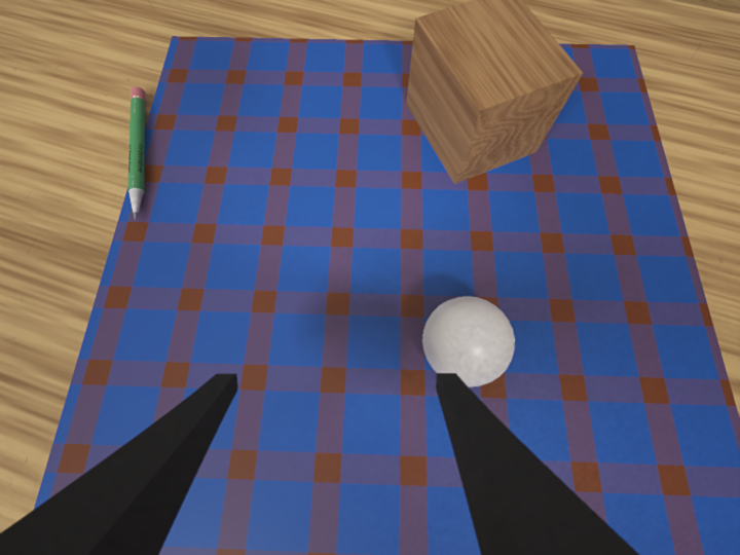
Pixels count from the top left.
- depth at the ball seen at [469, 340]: 15.9 centimeters
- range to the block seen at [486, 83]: 18.4 centimeters
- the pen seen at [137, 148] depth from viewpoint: 23.2 centimeters
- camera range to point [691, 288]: 20.8 centimeters
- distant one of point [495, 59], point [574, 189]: point [574, 189]
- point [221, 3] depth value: 29.0 centimeters
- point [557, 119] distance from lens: 24.8 centimeters
